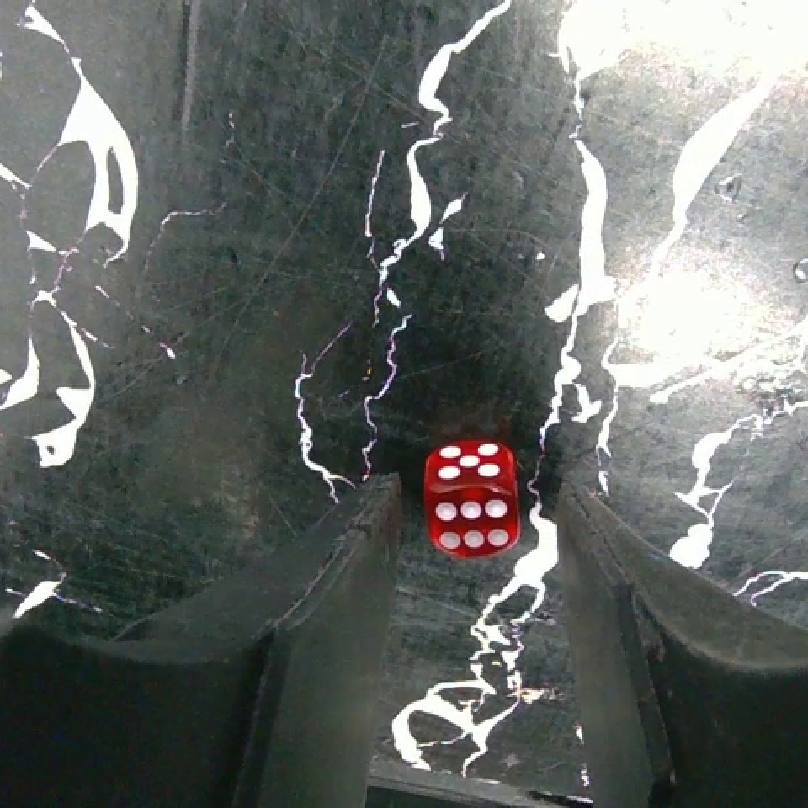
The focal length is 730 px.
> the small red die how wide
Somewhere near 18 millimetres.
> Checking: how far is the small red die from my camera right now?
It's roughly 141 millimetres from the lens.
